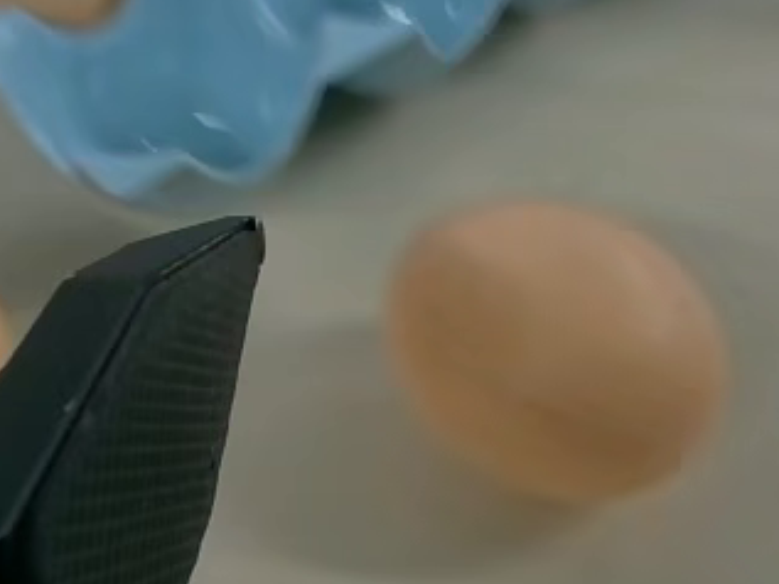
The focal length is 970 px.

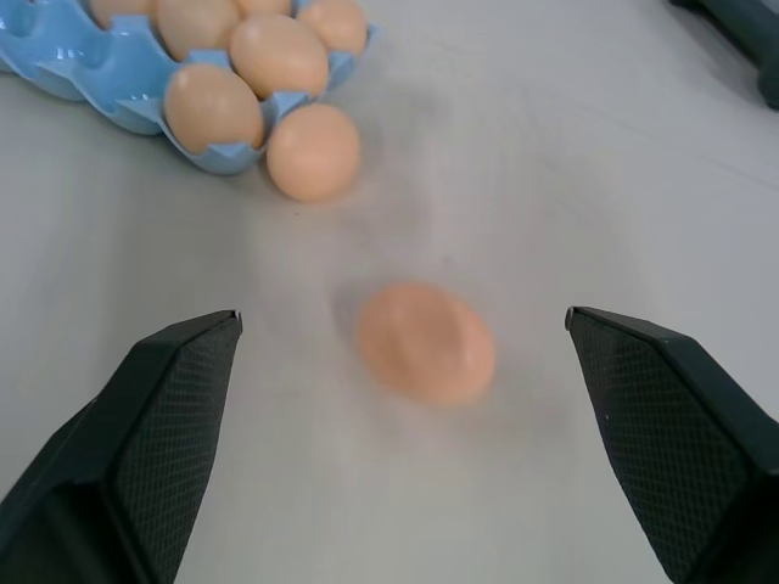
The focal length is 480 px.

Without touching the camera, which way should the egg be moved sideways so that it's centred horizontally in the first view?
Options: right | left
left

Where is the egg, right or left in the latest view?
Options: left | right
left

